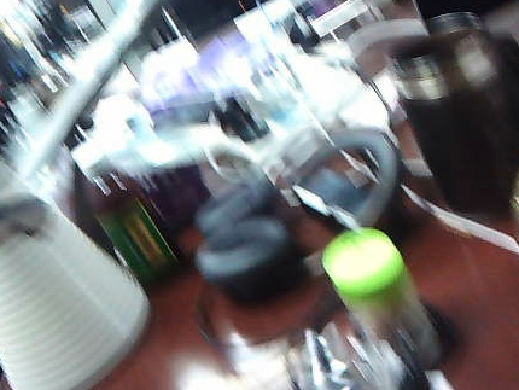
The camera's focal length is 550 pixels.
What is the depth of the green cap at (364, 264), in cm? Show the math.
True size ≈ 5.0 cm
Endpoints: (333, 284), (395, 246)
Size in the image = √((395 - 333)² + (284 - 246)²) = 73 px
Depth = focal length · true size / size in the image = 550 · 5.0 / 73 = 37.7 cm
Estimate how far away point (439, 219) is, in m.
0.50
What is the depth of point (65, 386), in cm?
53.7
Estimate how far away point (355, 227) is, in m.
0.50
